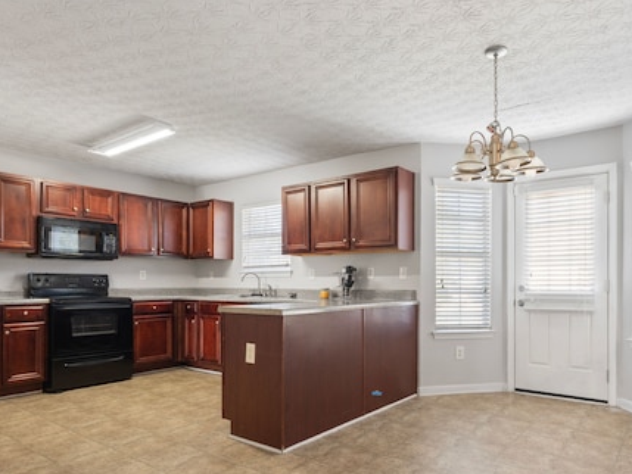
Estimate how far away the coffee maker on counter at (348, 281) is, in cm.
493.4
